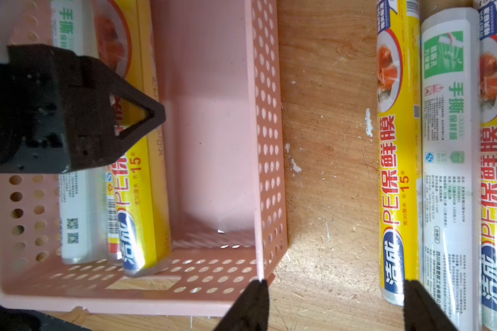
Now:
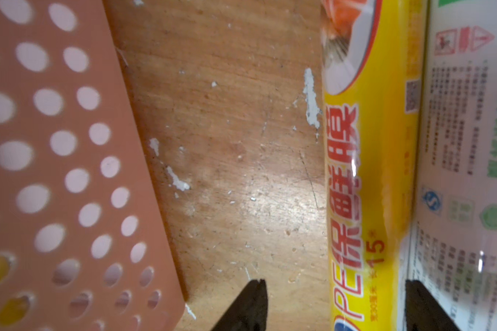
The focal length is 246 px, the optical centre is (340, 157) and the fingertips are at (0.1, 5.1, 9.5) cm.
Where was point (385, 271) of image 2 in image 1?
[410, 194]
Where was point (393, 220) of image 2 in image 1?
[412, 167]
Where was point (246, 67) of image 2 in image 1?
[338, 108]
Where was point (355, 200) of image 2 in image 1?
[394, 156]
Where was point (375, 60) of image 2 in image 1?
[400, 98]
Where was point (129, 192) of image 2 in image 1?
[279, 164]
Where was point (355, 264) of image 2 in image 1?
[395, 191]
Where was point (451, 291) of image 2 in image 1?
[442, 200]
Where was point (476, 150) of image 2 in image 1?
[443, 129]
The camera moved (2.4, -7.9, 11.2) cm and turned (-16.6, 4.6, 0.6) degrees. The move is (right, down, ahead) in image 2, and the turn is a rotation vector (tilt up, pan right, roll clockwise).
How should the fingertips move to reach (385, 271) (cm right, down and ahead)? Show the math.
Match in image 1: (410, 194)
Lens distortion: small
Corrected for the turn = (410, 194) rotated by (16.6, -4.6, -0.6) degrees = (389, 122)
Parallax in y = 122 − 271 = -149 px
Pixels from centre = 122 − 157 = -35 px
Depth = (focal length × move down − pixels from centre × move ahead) / parallax = (246 × (-7.9) − (-35) × 11.2) / (-149) = (-1943.4 − (-392)) / (-149) = -1551.4 / (-149) = 10.4 cm
Right of the camera ≈ 1.9 cm
Down from the camera ≈ 4.5 cm
From the fingertips = (right, down, depth) − fingertips = (1.9, 4.5, 10.4) − (0.1, 5.1, 9.5) = (1.8, -0.6, 0.9) cm
Between the fingers? maybe
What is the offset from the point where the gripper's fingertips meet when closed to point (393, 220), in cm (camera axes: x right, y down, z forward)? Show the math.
Match in image 1: (412, 167)
Lens distortion: small
Corrected for the turn = (412, 167) rotated by (16.6, -4.6, -0.6) degrees = (392, 94)
Parallax in y = 94 − 220 = -126 px
Pixels from centre = 94 − 157 = -63 px
Depth = (focal length × move down − pixels from centre × move ahead) / parallax = (246 × (-7.9) − (-63) × 11.2) / (-126) = (-1943.4 − (-705.6)) / (-126) = -1237.8 / (-126) = 9.8 cm
Right of the camera ≈ 2.1 cm
Down from the camera ≈ 2.3 cm
From the fingertips = (right, down, depth) − fingertips = (2.1, 2.3, 9.8) − (0.1, 5.1, 9.5) = (2.0, -2.8, 0.3) cm
Between the fingers? no
